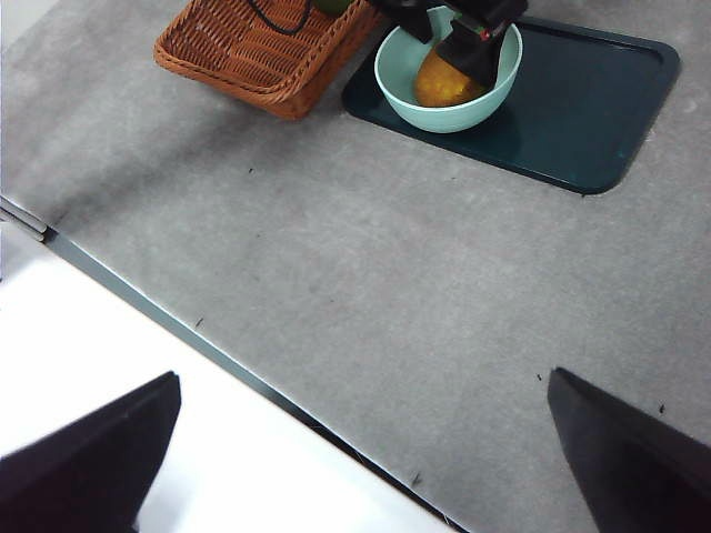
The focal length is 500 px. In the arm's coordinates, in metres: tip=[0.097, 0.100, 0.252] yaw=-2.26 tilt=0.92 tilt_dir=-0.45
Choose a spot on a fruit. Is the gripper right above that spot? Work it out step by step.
Fruit: pixel (441, 83)
Going straight down, the gripper lands at: (469, 488)
Error right in the image ≈ 0.011 m, after correcting for the viewing angle (in raw pixels, the point is left of the landing spot)
Error up in the image ≈ 0.302 m
Image right, in the arm's axes = (cos(yaw), sin(yaw)) = (cos(-2.26), sin(-2.26)) = (-0.636, -0.772)
Image up, in the arm's axes = (-sin(yaw), cos(yaw)) = (0.772, -0.636)
Move = error right · image right + error up · image up = 0.011 · (-0.636, -0.772) + 0.302 · (0.772, -0.636) = (0.226, -0.201) m
Goal = tip + move = (0.097, 0.100) + (0.226, -0.201) = (0.323, -0.101) m
Distance to move = √(0.226² + (-0.201)²) = 0.302 m
Lined up (within 0.02 m)? 0.302 ≥ 0.02, so no
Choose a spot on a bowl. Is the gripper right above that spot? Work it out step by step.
Bowl: pixel (444, 111)
Going straight down, the gripper lands at: (469, 488)
Error right in the image ≈ 0.013 m, after correcting for the viewing angle (in raw pixels, the point is left of the landing spot)
Error up in the image ≈ 0.262 m
Image right, in the arm's axes = (cos(yaw), sin(yaw)) = (cos(-2.26), sin(-2.26)) = (-0.636, -0.772)
Image up, in the arm's axes = (-sin(yaw), cos(yaw)) = (0.772, -0.636)
Move = error right · image right + error up · image up = 0.013 · (-0.636, -0.772) + 0.262 · (0.772, -0.636) = (0.194, -0.177) m
Goal = tip + move = (0.097, 0.100) + (0.194, -0.177) = (0.291, -0.077) m
Distance to move = √(0.194² + (-0.177)²) = 0.263 m
Lined up (within 0.02 m)? 0.263 ≥ 0.02, so no
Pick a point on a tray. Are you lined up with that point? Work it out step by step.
Tray: pixel (589, 111)
Going straight down, the gripper lands at: (469, 488)
Error right in the image ≈ 0.127 m
Error up in the image ≈ 0.285 m
Image right, in the arm's axes = (cos(yaw), sin(yaw)) = (cos(-2.26), sin(-2.26)) = (-0.636, -0.772)
Image up, in the arm's axes = (-sin(yaw), cos(yaw)) = (0.772, -0.636)
Move = error right · image right + error up · image up = 0.127 · (-0.636, -0.772) + 0.285 · (0.772, -0.636) = (0.139, -0.279) m
Goal = tip + move = (0.097, 0.100) + (0.139, -0.279) = (0.236, -0.179) m
Distance to move = √(0.139² + (-0.279)²) = 0.312 m
Lined up (within 0.02 m)? 0.312 ≥ 0.02, so no
